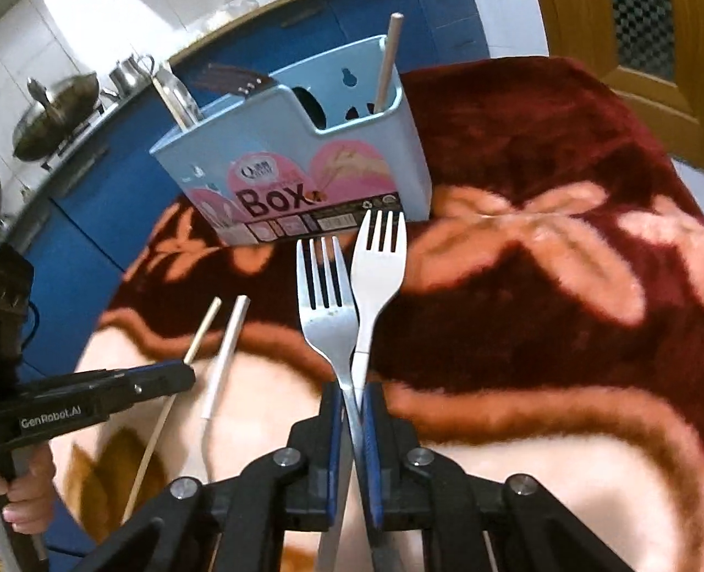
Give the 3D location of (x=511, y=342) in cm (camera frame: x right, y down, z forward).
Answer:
(7.1, 2.5, 13.8)

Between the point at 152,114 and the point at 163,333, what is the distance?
59.6 cm

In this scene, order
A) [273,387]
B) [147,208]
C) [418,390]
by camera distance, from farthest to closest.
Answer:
[147,208] > [273,387] > [418,390]

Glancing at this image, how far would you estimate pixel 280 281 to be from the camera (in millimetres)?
224

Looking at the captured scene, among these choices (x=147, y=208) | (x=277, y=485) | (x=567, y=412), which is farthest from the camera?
(x=147, y=208)

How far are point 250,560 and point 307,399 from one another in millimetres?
118

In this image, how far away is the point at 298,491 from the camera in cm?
6.9

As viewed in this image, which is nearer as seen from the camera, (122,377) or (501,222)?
(122,377)

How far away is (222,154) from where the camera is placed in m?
0.199

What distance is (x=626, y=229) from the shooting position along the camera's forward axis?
144 mm

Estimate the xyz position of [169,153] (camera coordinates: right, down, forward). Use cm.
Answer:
(-13.4, -10.0, 21.0)

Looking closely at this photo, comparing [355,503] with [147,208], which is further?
[147,208]

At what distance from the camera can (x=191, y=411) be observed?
0.610ft

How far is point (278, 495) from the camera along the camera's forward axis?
6.5 cm

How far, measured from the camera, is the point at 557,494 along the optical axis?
9.1cm

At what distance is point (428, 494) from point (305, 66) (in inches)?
9.64

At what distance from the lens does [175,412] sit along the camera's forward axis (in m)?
0.191

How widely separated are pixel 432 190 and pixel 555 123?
0.128m

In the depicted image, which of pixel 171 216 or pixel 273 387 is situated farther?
pixel 171 216

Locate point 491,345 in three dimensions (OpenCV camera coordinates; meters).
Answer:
(0.063, 0.026, 0.141)

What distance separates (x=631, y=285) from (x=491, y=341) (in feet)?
0.269

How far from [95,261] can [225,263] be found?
600 millimetres

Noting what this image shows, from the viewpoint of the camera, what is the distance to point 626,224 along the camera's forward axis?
14.6 cm
